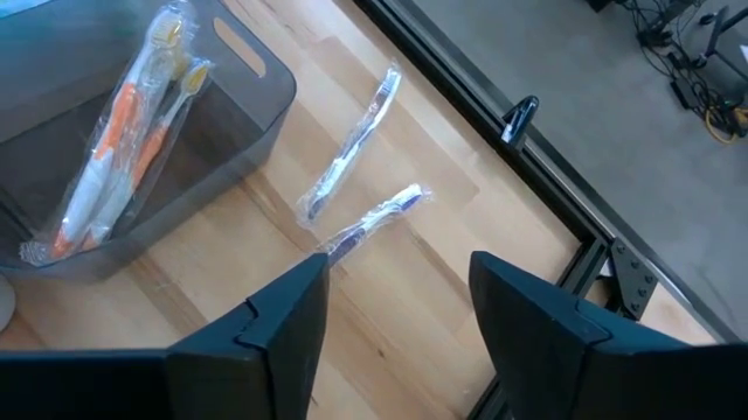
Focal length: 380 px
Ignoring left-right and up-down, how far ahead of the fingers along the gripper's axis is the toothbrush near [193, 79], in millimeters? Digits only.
207
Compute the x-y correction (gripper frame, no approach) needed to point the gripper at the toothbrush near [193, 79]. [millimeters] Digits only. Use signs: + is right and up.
-147, 44
